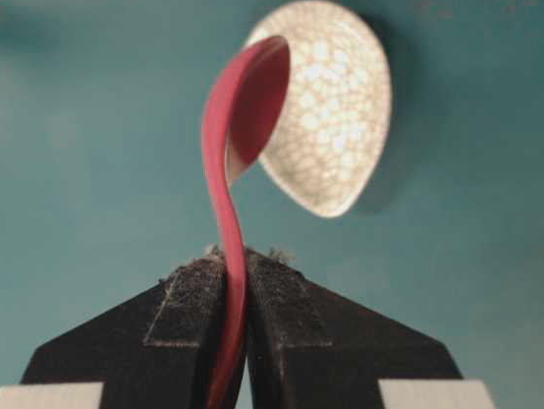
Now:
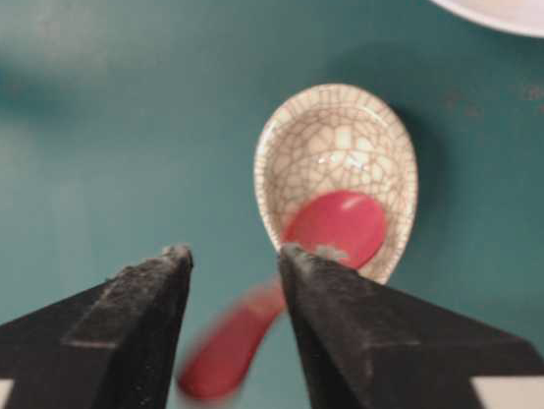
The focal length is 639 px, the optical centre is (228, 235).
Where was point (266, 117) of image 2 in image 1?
[245, 33]
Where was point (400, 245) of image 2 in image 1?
[378, 149]
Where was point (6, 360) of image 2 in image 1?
on the gripper
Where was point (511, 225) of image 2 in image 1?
[481, 120]
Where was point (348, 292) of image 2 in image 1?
on the gripper
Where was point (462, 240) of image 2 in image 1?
[436, 137]
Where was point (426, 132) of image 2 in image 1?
[400, 37]
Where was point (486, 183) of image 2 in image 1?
[457, 82]
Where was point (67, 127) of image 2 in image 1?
[60, 57]
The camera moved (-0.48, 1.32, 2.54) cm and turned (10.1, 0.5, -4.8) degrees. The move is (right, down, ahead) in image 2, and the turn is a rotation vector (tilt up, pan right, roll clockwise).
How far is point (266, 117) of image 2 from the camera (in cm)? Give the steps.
Match in image 1: (245, 33)
Lens distortion: small
Corrected for the turn = (245, 33) rotated by (-10.1, -0.5, 4.8) degrees = (250, 153)
Disparity in y = 153 - 117 = 36 px
Pixels from centre = 153 - 235 = -82 px
Depth = (focal length × move down - pixels from centre × move ahead) / disparity = (639 × 1.32 - (-82) × 2.54) / 36 = (843.48 - (-208.28)) / 36 = 1051.76 / 36 = 29.2 cm
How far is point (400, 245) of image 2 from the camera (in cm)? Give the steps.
Match in image 1: (378, 149)
Lens distortion: small
Corrected for the turn = (378, 149) rotated by (-10.1, -0.5, 4.8) degrees = (373, 275)
Disparity in y = 275 - 245 = 30 px
Pixels from centre = 275 - 235 = 40 px
Depth = (focal length × move down - pixels from centre × move ahead) / disparity = (639 × 1.32 - 40 × 2.54) / 30 = (843.48 - 101.6) / 30 = 741.88 / 30 = 24.7 cm
